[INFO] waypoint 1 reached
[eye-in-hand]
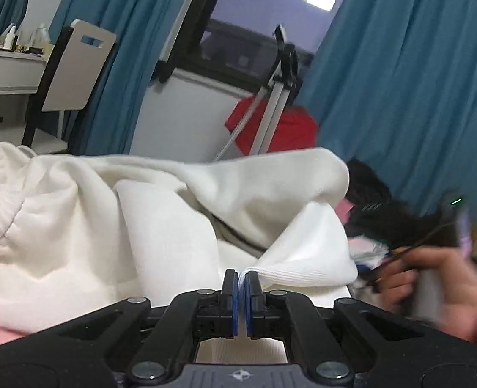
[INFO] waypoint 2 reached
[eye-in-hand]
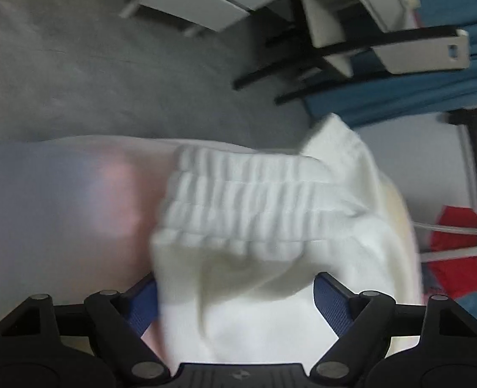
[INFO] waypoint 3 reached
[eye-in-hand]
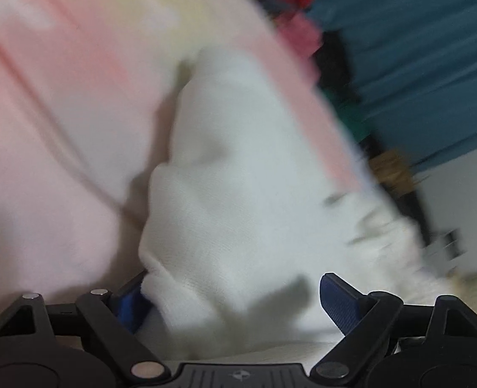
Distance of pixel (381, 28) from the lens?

1.5 m

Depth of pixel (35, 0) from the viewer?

0.2 m

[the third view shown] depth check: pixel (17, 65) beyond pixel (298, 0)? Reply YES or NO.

NO

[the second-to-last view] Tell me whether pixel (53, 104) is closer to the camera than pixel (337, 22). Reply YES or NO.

YES

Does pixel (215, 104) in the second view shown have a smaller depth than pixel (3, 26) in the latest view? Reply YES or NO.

NO

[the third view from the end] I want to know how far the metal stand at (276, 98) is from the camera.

1.1 m

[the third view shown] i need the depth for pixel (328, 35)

1.5 m

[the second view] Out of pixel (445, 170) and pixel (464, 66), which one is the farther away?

pixel (445, 170)

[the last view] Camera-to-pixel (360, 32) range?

1.5 m

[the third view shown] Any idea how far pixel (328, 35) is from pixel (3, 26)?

1.6 m

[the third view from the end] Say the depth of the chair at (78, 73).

1.1 m

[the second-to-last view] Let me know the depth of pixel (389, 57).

1.1 m

